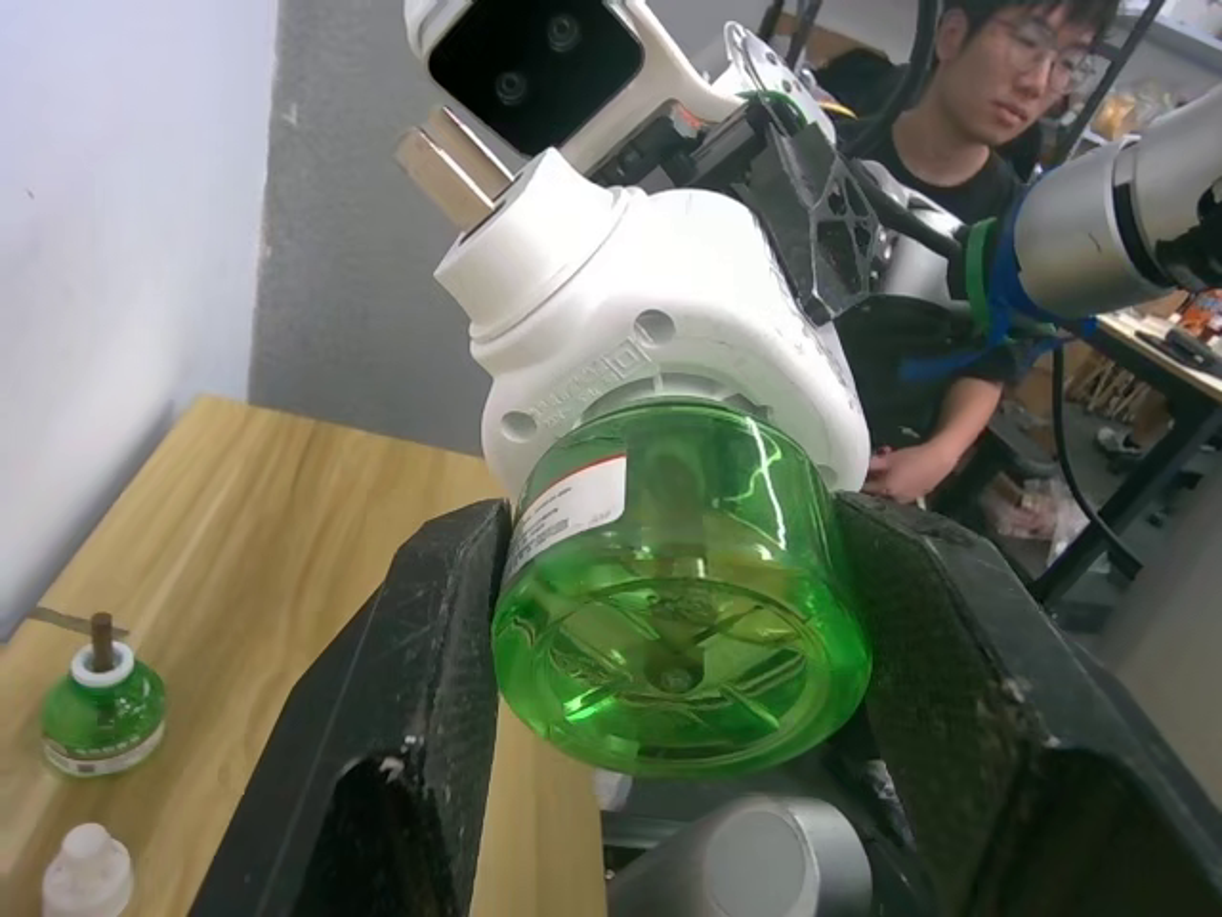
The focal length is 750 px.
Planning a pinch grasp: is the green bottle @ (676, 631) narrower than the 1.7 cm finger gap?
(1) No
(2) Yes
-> 1
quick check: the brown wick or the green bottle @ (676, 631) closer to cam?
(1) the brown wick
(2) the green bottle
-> 2
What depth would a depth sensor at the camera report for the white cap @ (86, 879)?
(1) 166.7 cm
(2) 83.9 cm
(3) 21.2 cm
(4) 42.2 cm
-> 3
